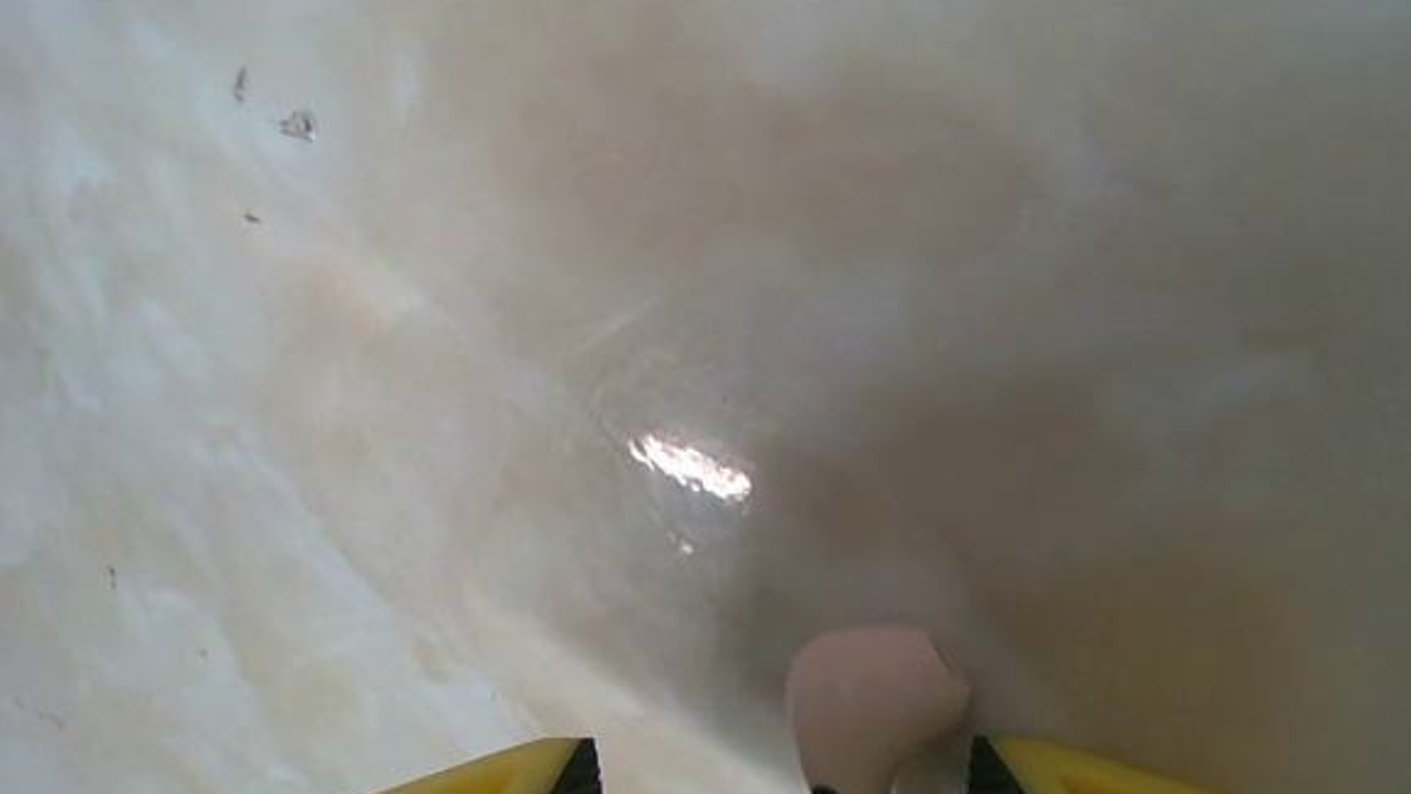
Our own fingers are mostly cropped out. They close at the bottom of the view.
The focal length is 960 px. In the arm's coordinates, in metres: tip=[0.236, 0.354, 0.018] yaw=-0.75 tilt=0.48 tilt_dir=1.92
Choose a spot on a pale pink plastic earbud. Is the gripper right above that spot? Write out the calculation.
Pale pink plastic earbud: at (875, 695)
Going straight down, the gripper lands at: (790, 782)
Offset right in the image ≈ 0.007 m
Offset up in the image ≈ 0.010 m
Image right, in the arm's axes = (cos(yaw), sin(yaw)) = (cos(-0.75), sin(-0.75)) = (0.732, -0.682)
Image up, in the arm's axes = (-sin(yaw), cos(yaw)) = (0.682, 0.732)
Move = offset right · image right + offset up · image up = 0.007 · (0.732, -0.682) + 0.010 · (0.682, 0.732) = (0.012, 0.003) m
New position = tip + move = (0.236, 0.354) + (0.012, 0.003) = (0.248, 0.357) m
Distance to move = √(0.012² + 0.003²) = 0.012 m
Lined up (within 0.02 m)? 0.012 < 0.02, so yes
